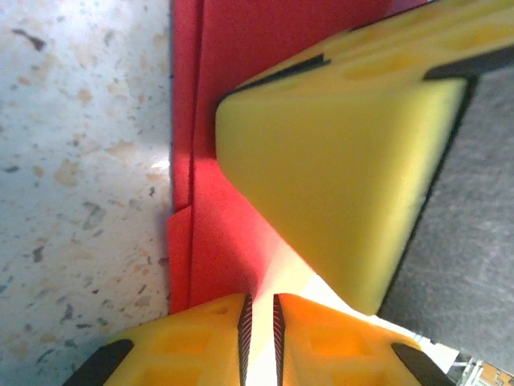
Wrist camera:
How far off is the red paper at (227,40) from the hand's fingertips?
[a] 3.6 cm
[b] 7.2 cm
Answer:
[b] 7.2 cm
